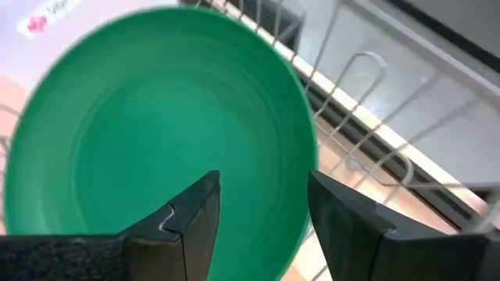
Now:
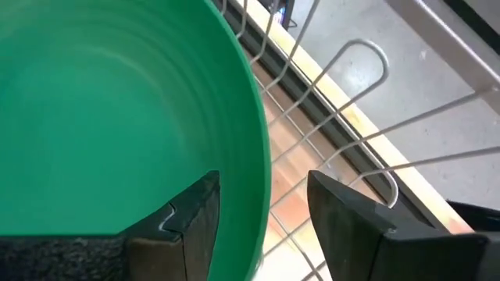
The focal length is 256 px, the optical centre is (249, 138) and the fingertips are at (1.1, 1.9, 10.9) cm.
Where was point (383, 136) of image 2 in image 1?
[385, 126]
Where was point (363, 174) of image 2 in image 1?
[380, 160]
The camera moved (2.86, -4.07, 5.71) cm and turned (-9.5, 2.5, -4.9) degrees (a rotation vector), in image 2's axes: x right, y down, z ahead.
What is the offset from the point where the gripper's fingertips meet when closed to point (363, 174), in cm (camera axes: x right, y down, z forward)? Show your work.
Match in image 1: (380, 160)
Lens distortion: small
Without the rotation = (380, 160) rotated by (9.5, -2.5, 4.9) degrees = (365, 128)
Disparity in y = 128 - 174 = -46 px
Pixels from centre = 128 - 138 = -10 px
Depth = (focal length * move down - pixels from centre * move ahead) / disparity = (256 * (-4.07) - (-10) * 5.71) / (-46) = (-1041.92 - (-57.1)) / (-46) = -984.82 / (-46) = 21.4 cm
Right of the camera ~ 9.7 cm
Down from the camera ~ 3.0 cm
Offset = (right, down, depth) - fingertips = (9.7, 3.0, 21.4) - (1.1, 1.9, 10.9) = (8.6, 1.1, 10.5) cm
Would closing now pinch that exact spot? no
